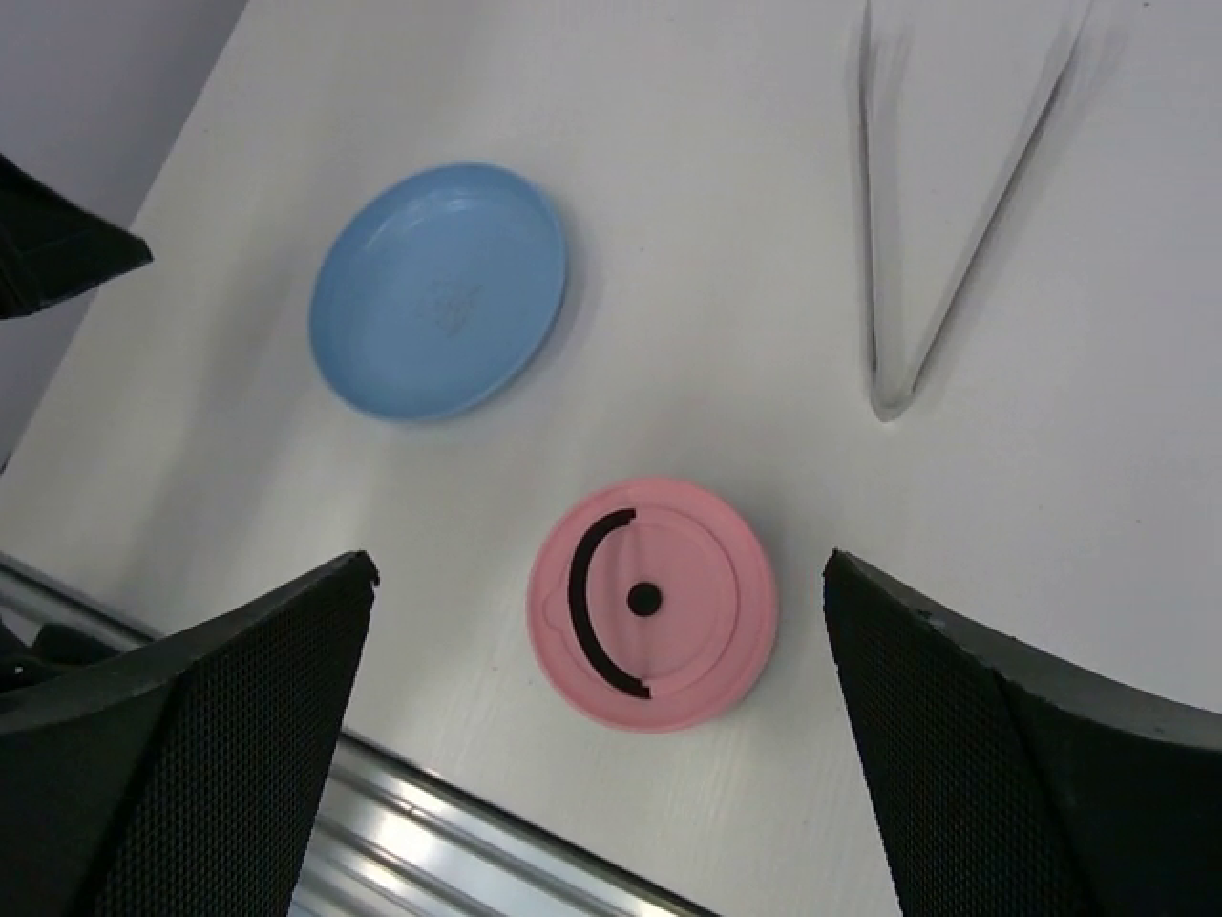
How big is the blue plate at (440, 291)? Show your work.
Real size ≈ 19.8 cm
Opposite edges: (353, 406), (523, 180)
Size in pixels = √((523 - 353)² + (406 - 180)²) = 283 px
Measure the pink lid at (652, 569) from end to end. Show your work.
Real size ≈ 12.0 cm
Opposite edges: (652, 478), (652, 730)
Size in pixels = 730 - 478 = 252 px
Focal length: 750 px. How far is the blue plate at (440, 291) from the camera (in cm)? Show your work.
Distance from the camera = focal length × real size / size in pixels = 750 × 19.8 / 283 = 52.5 cm
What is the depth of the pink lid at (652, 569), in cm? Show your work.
Distance from the camera = focal length × real size / size in pixels = 750 × 12.0 / 252 = 35.7 cm
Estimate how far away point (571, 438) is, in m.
0.478
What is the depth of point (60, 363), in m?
0.649
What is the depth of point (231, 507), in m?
0.544
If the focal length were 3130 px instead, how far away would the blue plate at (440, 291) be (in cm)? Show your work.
Distance from the camera = focal length × real size / size in pixels = 3130 × 19.8 / 283 = 219.0 cm
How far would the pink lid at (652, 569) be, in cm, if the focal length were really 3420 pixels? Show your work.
Distance from the camera = focal length × real size / size in pixels = 3420 × 12.0 / 252 = 162.9 cm
